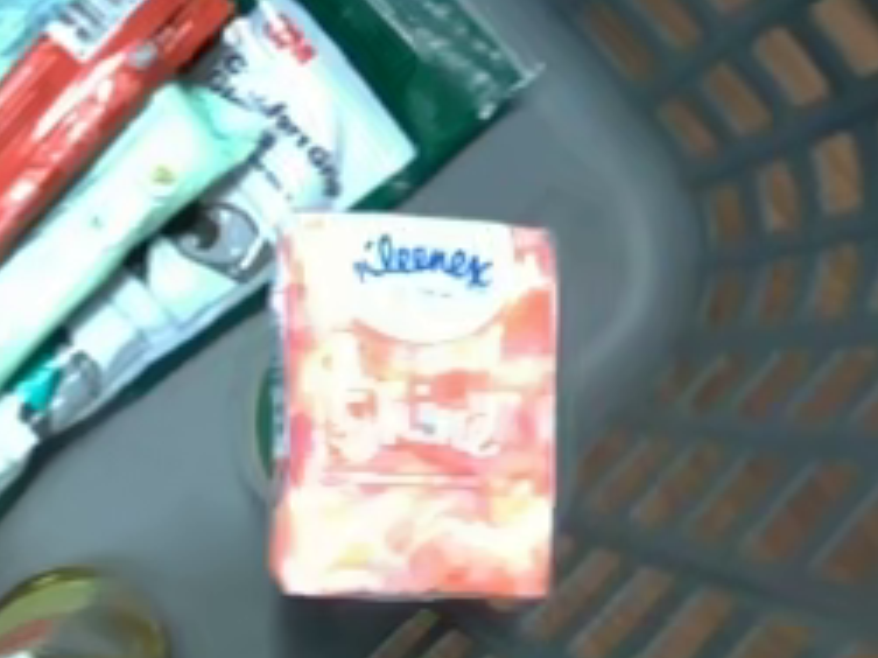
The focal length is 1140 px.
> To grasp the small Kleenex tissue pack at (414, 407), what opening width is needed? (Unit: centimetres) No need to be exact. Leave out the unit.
5
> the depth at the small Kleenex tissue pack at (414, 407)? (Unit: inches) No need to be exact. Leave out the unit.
8
